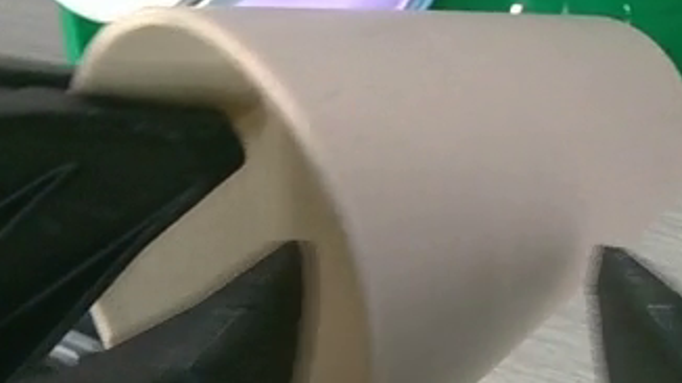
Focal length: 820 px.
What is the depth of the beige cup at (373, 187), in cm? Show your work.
True size ≈ 7.6 cm
Opposite edges: (211, 9), (515, 343)
Size in the image = sqrt((515 - 211)^2 + (343 - 9)^2) = 452 px
Depth = focal length * true size / size in the image = 820 * 7.6 / 452 = 13.8 cm
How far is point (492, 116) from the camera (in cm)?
14.1
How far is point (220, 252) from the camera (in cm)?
18.1
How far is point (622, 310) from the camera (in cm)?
12.5
